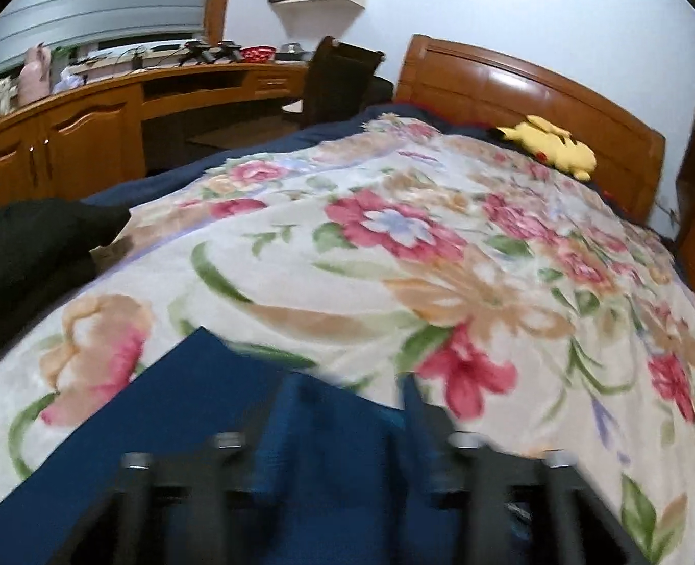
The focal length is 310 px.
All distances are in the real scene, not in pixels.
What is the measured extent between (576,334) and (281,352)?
331 mm

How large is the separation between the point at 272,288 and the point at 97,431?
0.20m

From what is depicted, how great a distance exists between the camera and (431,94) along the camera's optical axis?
1.27m

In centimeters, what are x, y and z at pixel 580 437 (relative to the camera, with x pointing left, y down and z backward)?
(-20.5, 13.2, -19.3)

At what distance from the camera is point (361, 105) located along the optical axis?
1167mm

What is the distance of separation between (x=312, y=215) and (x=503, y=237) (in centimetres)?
32.3

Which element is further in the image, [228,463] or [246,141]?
[246,141]

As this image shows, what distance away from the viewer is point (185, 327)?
9.38 inches

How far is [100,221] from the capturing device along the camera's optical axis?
268 mm

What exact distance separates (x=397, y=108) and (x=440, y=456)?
1.39 metres

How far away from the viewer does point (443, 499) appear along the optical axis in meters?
0.06

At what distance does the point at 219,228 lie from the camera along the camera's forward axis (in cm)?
36.3

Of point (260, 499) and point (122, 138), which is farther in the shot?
point (122, 138)

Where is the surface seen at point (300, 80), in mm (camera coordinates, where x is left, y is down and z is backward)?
(233, -1012, -1331)

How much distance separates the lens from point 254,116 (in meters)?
1.25

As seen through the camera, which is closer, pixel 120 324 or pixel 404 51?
pixel 120 324

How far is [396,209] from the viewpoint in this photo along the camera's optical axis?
0.48m

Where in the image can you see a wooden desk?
[94,122]
